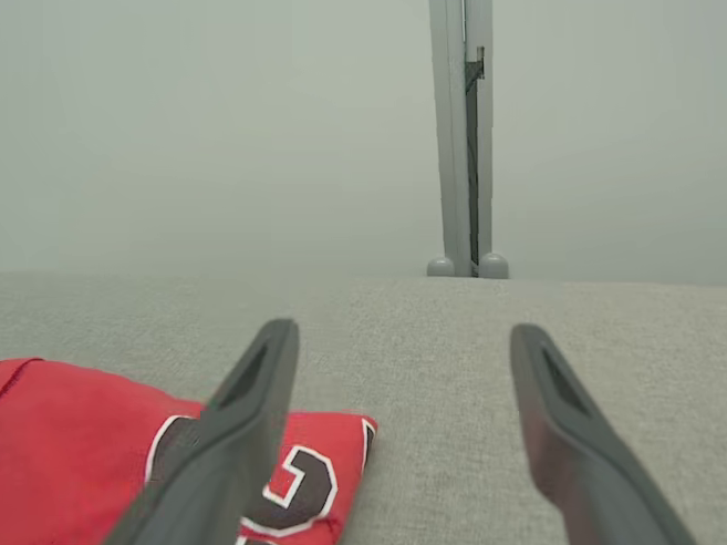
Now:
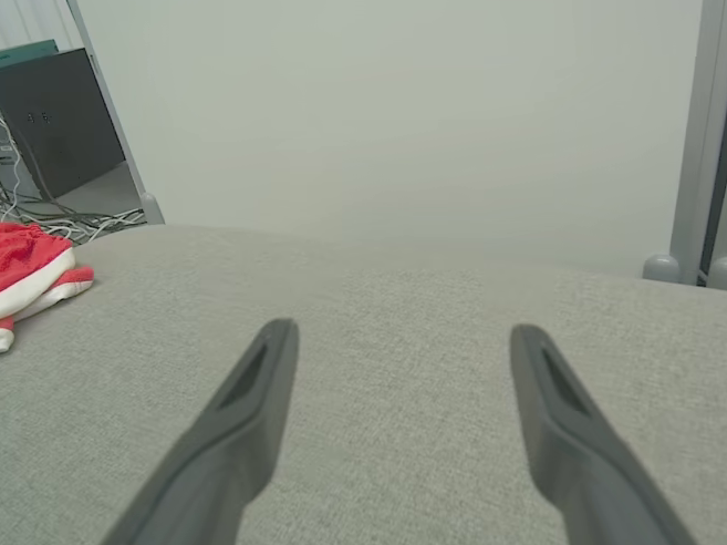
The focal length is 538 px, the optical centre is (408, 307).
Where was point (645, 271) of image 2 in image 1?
[430, 272]
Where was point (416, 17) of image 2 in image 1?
[194, 59]
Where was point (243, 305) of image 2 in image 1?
[22, 340]
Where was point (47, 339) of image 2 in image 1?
out of view
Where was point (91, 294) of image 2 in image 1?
out of view
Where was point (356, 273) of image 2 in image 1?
[140, 298]
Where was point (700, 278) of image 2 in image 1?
[475, 272]
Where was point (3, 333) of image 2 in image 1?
out of view
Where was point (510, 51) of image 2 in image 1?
[284, 88]
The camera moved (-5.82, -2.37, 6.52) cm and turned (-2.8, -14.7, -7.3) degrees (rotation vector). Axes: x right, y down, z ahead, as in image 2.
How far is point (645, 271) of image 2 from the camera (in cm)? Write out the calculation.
Match in image 1: (430, 272)
Lens distortion: small
Without the rotation = (430, 272) rotated by (2.8, 14.7, 7.3) degrees = (579, 256)
Shift in x = 579 − 645 = -66 px
Pixels from centre = 579 − 408 = 171 px
Depth = (focal length × move right − pixels from centre × move ahead) ÷ shift = (538 × (-5.82) − 171 × 6.52) ÷ (-66) = (-3131.16 − 1114.92) ÷ (-66) = -4246.08 ÷ (-66) = 64.3 cm
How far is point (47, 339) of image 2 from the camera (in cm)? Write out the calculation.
Match in image 1: out of view, so can't triangulate
Depth by eye ≈ 38.2 cm
